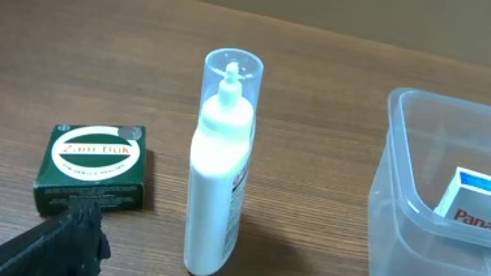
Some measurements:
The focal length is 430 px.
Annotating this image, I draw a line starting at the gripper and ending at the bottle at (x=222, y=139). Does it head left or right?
Left

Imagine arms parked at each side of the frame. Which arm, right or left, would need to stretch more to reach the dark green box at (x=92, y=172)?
Right

